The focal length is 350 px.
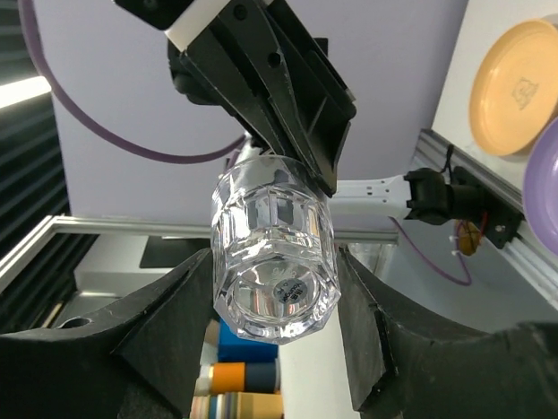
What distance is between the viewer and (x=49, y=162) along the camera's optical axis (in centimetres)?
301.7

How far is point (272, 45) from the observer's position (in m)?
0.194

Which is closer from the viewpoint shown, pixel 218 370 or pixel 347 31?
pixel 347 31

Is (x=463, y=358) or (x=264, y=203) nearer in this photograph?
(x=463, y=358)

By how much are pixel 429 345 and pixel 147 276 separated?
3.782m

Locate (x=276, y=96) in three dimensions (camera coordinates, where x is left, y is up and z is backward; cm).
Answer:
(0.1, 6.2, -19.3)

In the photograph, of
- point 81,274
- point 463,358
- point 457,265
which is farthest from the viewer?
point 81,274

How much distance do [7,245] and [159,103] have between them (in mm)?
2436

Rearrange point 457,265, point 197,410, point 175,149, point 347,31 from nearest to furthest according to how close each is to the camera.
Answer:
1. point 457,265
2. point 347,31
3. point 175,149
4. point 197,410

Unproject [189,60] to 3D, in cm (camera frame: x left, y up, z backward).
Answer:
(5.3, 8.9, -21.1)

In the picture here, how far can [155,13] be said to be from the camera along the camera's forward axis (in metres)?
0.209

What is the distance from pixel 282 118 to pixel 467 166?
1.929ft

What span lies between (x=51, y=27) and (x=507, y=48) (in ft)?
2.842

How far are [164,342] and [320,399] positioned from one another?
2604 mm

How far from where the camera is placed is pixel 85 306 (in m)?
3.380

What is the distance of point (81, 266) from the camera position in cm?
349.1

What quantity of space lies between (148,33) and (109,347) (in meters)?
0.819

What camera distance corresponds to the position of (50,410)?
0.172 feet

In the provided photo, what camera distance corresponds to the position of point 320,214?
15.9cm

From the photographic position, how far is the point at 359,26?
0.743 m

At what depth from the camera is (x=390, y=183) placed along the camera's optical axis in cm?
58.4

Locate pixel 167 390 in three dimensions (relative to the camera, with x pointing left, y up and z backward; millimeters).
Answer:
(28, -46, -89)

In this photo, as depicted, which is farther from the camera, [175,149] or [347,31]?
[175,149]
